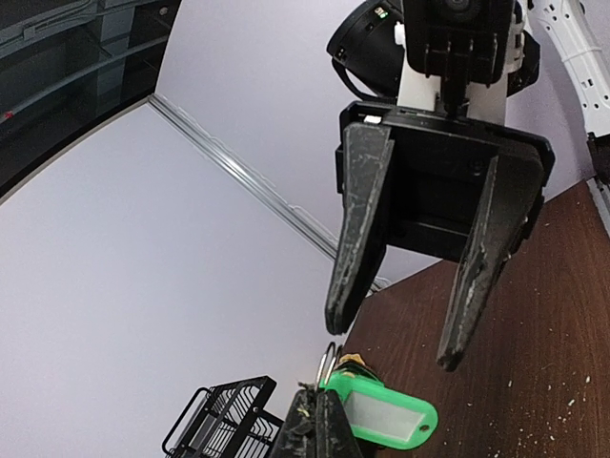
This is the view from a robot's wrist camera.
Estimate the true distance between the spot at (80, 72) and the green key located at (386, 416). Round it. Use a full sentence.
Going straight from the spot at (80, 72) to the green key located at (386, 416) covers 126 inches.
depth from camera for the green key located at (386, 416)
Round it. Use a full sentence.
In camera coordinates, the green key located at (386, 416) has a depth of 4 inches.
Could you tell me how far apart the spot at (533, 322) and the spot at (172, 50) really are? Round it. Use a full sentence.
The direct distance between the spot at (533, 322) and the spot at (172, 50) works out to 41 inches.
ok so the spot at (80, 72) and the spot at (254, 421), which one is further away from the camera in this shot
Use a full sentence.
Of the spot at (80, 72) and the spot at (254, 421), the more distant from the viewpoint is the spot at (80, 72).
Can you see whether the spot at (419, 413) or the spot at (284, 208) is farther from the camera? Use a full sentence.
Of the pair the spot at (419, 413) and the spot at (284, 208), the one farther out is the spot at (284, 208).
